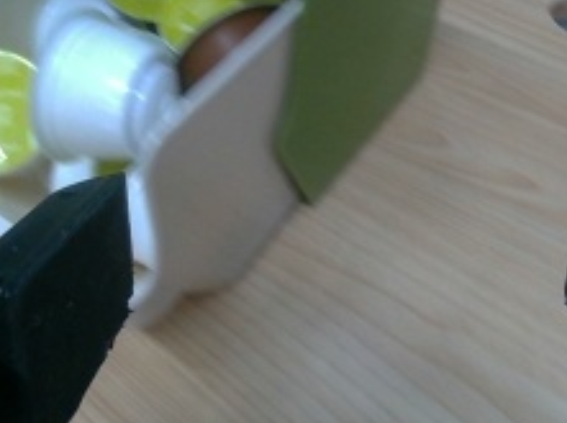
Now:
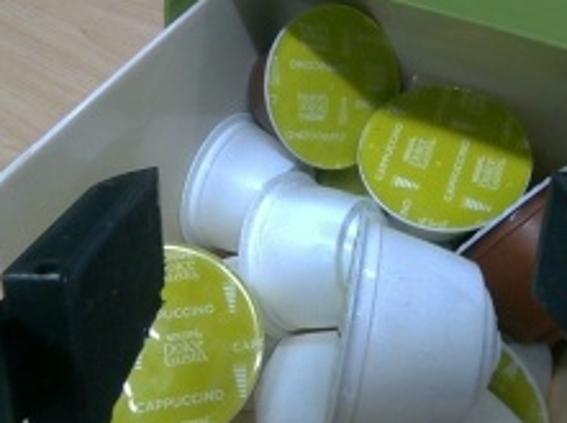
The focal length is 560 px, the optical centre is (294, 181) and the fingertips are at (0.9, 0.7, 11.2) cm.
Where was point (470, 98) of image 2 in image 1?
out of view
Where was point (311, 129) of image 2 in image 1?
out of view
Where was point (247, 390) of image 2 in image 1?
[35, 147]
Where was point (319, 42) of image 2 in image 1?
out of view
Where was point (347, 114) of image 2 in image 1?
out of view
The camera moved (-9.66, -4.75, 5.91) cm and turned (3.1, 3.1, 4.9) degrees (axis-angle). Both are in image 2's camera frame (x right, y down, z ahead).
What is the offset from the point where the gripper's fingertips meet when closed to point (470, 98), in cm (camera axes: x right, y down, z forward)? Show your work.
In image 1: out of view, so can't triangulate
Depth by eye ≈ 18.4 cm
Right of the camera = (x - centre x) · depth / focal length = (470 - 294) · 18.4 / 560 = 5.8 cm
Down from the camera = (y - centre y) · depth / focal length = (98 - 181) · 18.4 / 560 = -2.7 cm
From the fingertips = (right, down, depth) - fingertips = (5.8, -2.7, 18.4) - (0.9, 0.7, 11.2) = (4.9, -3.4, 7.2) cm
Would closing now pinch that exact spot? no
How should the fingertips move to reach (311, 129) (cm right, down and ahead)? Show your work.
In image 1: out of view, so can't triangulate
Depth by eye ≈ 18.0 cm
Right of the camera = (x - centre x) · depth / focal length = (311 - 294) · 18.0 / 560 = 0.5 cm
Down from the camera = (y - centre y) · depth / focal length = (129 - 181) · 18.0 / 560 = -1.7 cm
From the fingertips = (right, down, depth) - fingertips = (0.5, -1.7, 18.0) - (0.9, 0.7, 11.2) = (-0.4, -2.4, 6.8) cm
Would closing now pinch that exact spot? no
